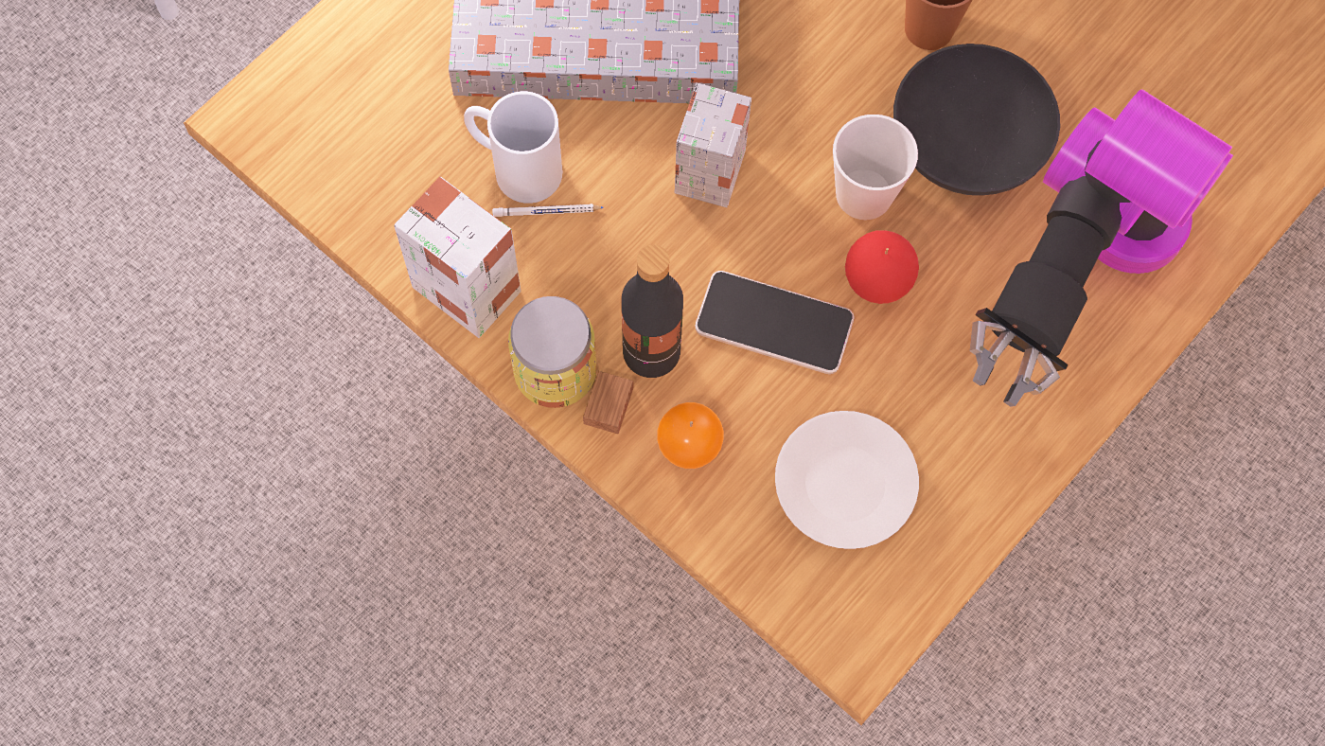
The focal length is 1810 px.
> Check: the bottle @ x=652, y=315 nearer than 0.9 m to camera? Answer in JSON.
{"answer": false}
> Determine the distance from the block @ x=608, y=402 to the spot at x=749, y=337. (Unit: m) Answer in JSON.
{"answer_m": 0.16}
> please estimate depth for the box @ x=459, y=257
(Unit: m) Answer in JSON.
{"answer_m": 1.74}
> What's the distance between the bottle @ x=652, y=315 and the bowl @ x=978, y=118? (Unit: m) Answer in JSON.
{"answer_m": 0.48}
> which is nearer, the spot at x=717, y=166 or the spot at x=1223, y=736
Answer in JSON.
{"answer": "spot at x=717, y=166"}
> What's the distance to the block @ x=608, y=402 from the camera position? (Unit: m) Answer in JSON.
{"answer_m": 1.83}
